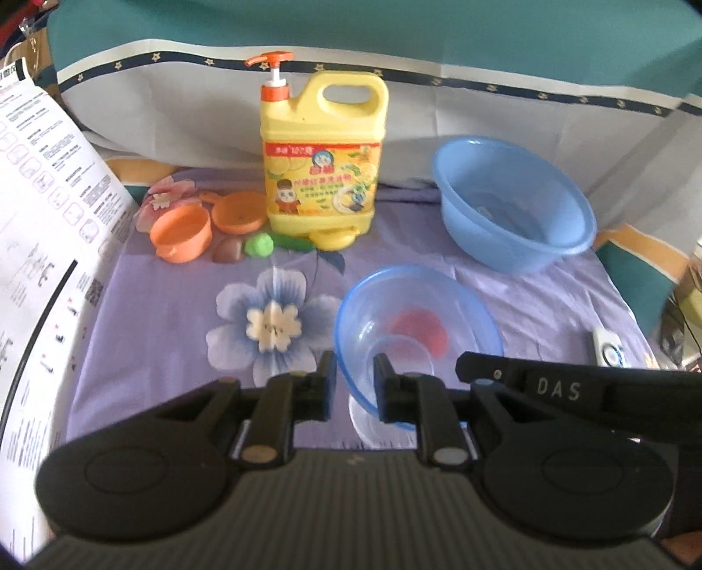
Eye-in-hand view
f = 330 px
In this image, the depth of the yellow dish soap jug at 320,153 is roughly 14.3in.
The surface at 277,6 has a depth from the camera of 13.5in.
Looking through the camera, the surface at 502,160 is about 20.2in away.
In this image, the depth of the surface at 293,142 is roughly 13.8in.
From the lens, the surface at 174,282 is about 15.3in away.
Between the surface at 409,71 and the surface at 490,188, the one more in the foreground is the surface at 409,71.
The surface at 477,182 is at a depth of 21.4in.
